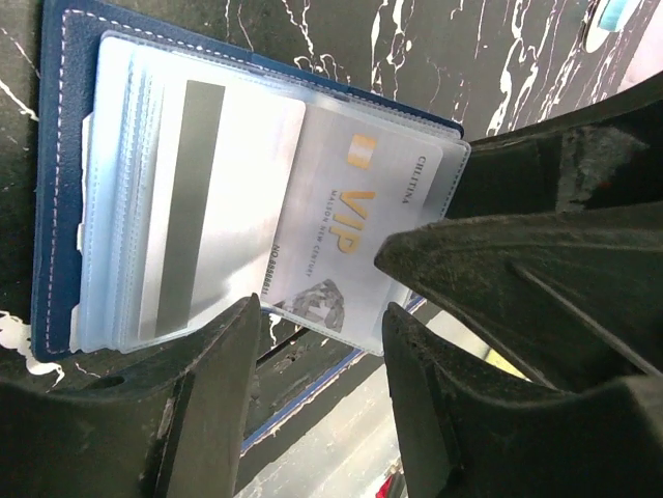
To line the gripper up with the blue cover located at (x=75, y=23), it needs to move 5.6 centimetres left.
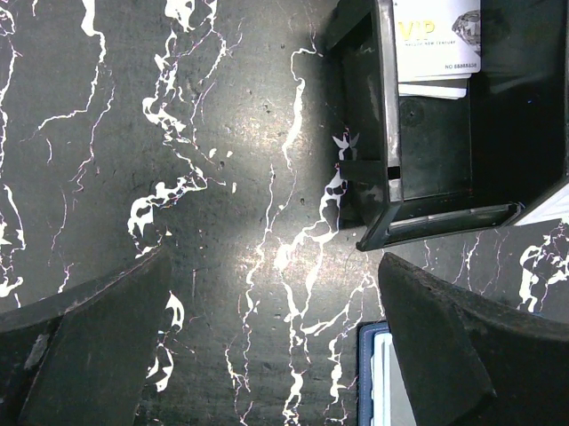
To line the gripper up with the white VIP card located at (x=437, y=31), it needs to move 11.1 centimetres right.
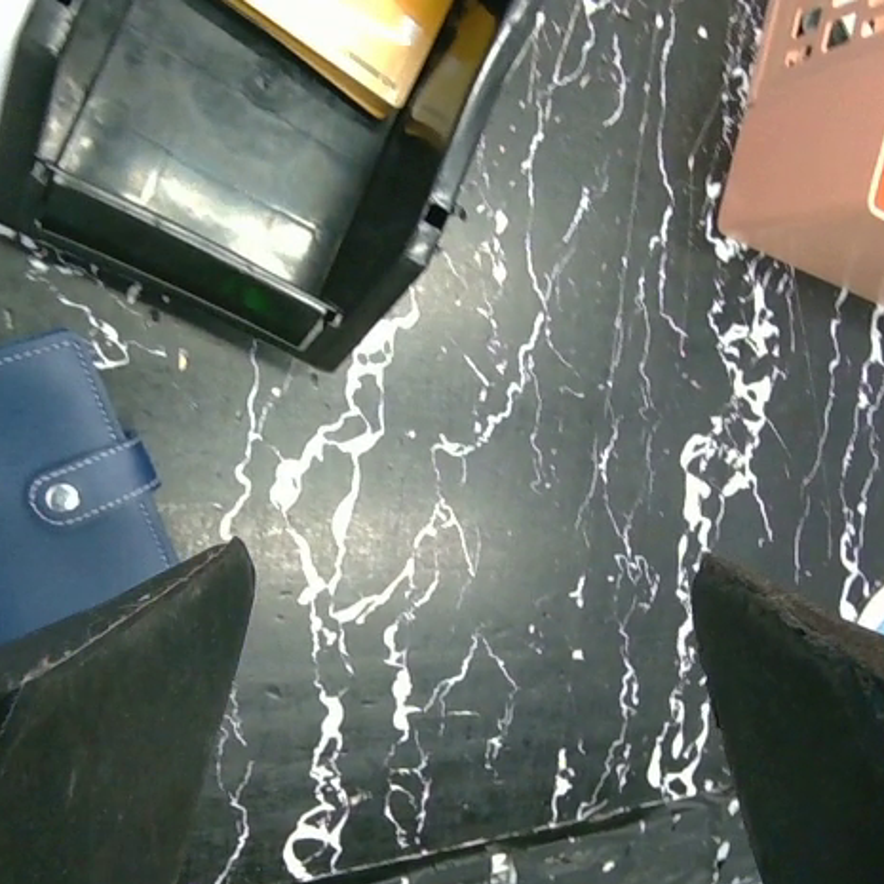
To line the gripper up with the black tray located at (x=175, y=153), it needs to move 10.8 centimetres left.
